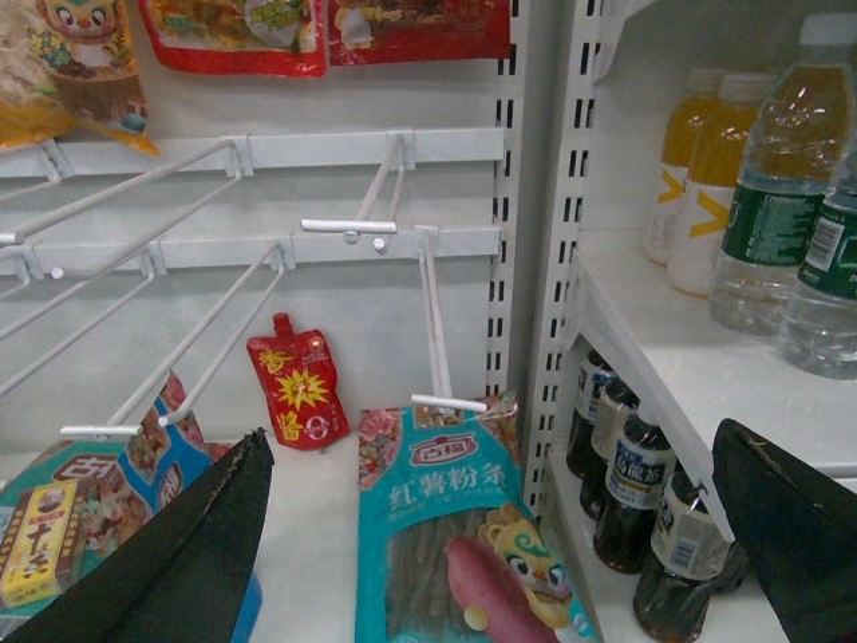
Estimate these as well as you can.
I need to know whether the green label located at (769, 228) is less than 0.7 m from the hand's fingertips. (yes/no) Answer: Yes.
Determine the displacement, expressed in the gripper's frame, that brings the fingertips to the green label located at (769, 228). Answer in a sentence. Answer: The fingertips will meet the green label located at (769, 228) after a gripper-frame move of 0.233 m right, 0.060 m down and 0.296 m forward.
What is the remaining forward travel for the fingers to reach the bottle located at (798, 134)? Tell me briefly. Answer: Close to 0.301 m.
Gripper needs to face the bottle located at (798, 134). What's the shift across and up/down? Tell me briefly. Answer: 0.236 m right and 0.004 m up, then it's aligned.
